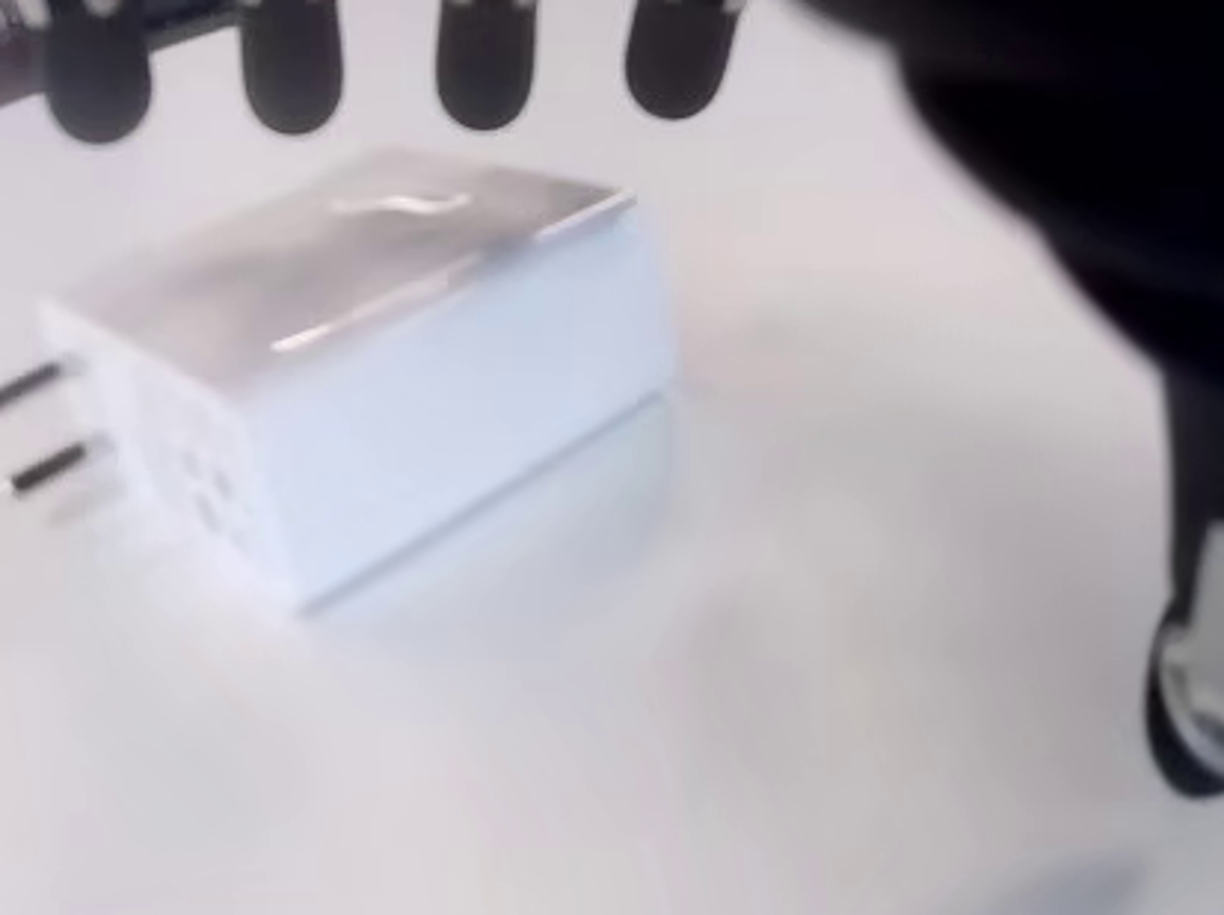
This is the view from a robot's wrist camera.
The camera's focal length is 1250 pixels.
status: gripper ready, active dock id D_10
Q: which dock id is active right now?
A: the active dock id is D_10.
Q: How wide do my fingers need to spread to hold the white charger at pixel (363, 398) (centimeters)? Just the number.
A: 7
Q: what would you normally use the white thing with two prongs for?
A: plugging into an outlet to charge devices
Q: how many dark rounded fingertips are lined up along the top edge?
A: four
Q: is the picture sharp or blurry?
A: pretty blurry
